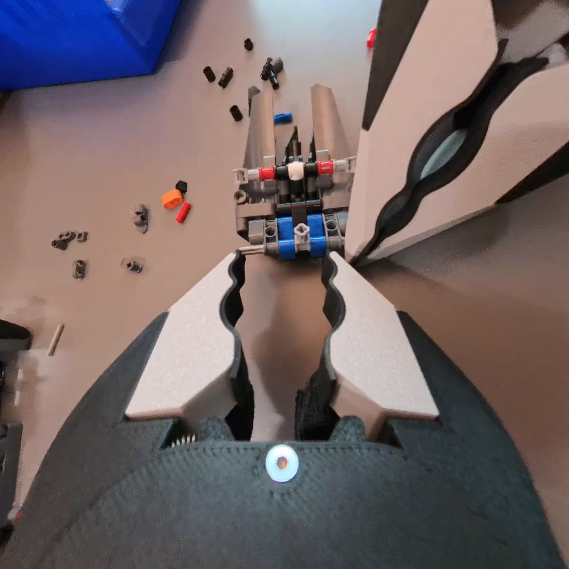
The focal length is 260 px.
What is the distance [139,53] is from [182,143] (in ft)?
0.306

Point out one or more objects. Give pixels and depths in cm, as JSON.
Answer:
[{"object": "blue bin", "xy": [56, 27], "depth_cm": 21.0}, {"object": "tan bench", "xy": [90, 145], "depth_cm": 24.5}, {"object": "grey-blue-black brick model", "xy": [294, 206], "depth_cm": 14.0}]

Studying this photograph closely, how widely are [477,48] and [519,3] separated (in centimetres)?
2.3

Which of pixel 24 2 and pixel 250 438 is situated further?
pixel 24 2

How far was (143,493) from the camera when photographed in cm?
4.6

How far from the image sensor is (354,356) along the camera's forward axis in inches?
2.98

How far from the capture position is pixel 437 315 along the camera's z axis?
130 mm

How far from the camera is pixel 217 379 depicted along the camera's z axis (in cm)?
6.9

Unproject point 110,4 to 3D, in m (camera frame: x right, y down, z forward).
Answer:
(-0.127, -0.205, 0.189)

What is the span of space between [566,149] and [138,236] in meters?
0.234

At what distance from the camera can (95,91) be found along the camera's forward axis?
264 millimetres

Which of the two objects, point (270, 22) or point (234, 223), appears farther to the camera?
point (270, 22)

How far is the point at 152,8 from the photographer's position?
0.691 ft

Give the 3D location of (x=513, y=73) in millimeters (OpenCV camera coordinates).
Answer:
(71, -66, 81)

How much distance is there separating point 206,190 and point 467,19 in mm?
161

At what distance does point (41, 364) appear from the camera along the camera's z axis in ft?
0.655

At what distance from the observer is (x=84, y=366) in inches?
7.36

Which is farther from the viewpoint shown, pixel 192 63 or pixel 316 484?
pixel 192 63
